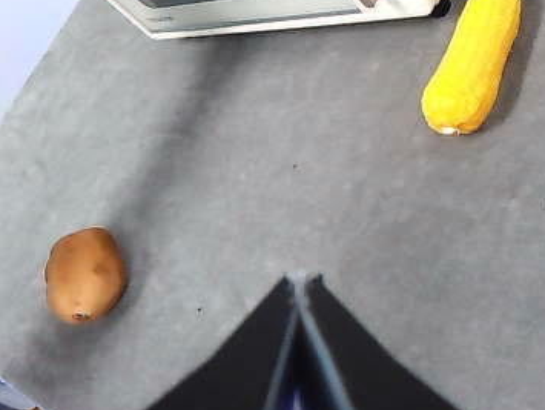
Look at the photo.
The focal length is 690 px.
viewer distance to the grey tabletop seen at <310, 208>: 52.6 centimeters.
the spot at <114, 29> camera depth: 86.9 centimeters.
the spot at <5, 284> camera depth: 72.9 centimeters.
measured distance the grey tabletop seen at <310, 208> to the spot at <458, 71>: 15.2 centimeters.
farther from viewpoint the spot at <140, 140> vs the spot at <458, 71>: The spot at <140, 140>.
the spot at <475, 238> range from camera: 42.9 centimeters.
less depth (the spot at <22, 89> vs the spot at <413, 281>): The spot at <413, 281>.
